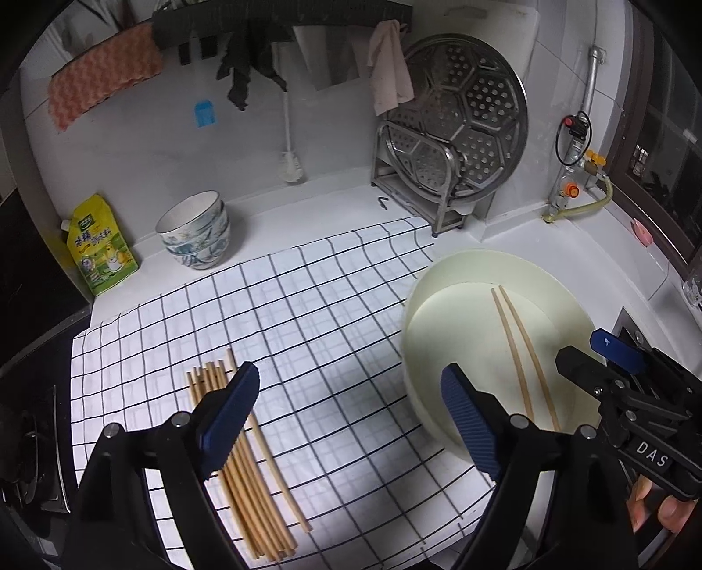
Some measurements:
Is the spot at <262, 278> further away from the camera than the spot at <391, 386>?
Yes
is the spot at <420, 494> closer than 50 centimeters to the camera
Yes
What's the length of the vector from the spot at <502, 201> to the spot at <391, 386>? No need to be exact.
~41 centimeters
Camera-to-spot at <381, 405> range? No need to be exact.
~28 centimeters
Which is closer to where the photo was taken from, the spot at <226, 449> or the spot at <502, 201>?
The spot at <226, 449>
